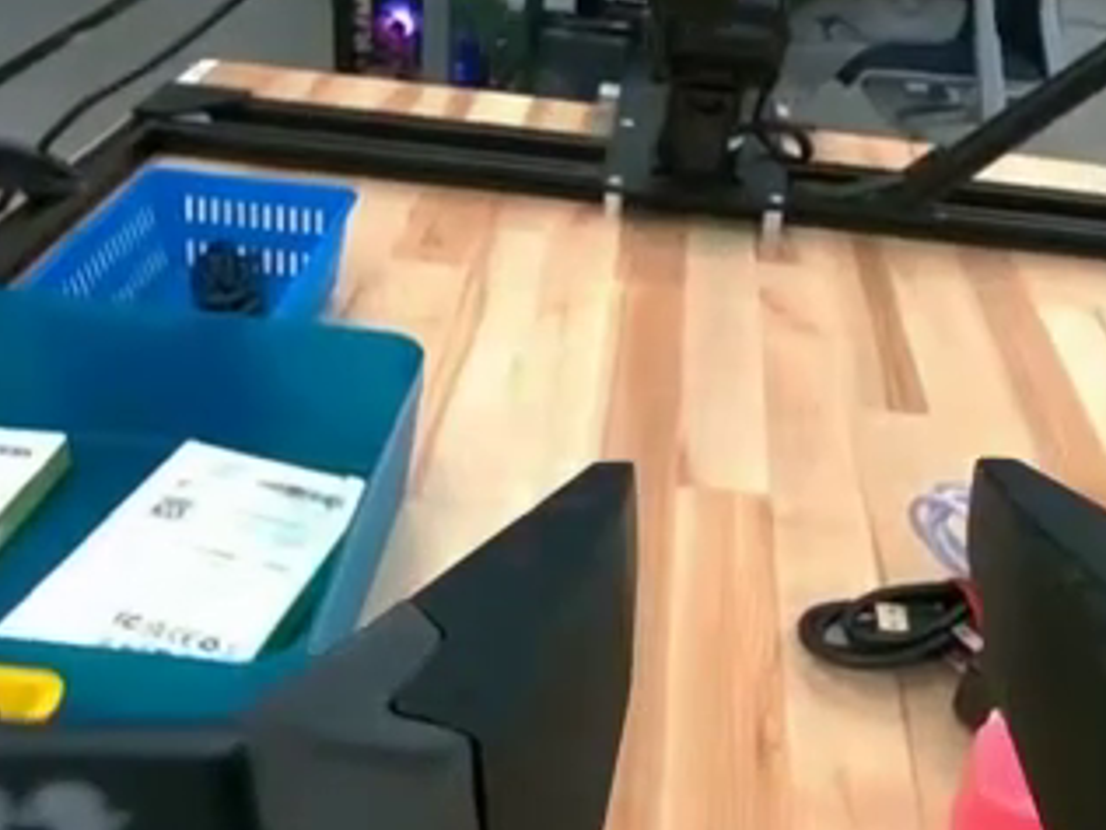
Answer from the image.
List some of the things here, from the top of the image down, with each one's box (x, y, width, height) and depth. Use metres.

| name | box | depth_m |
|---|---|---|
| blue storage bin | [21, 165, 336, 154] | 0.598 |
| coiled black cable | [189, 242, 81, 73] | 0.606 |
| coiled black cable | [798, 581, 178, 91] | 0.440 |

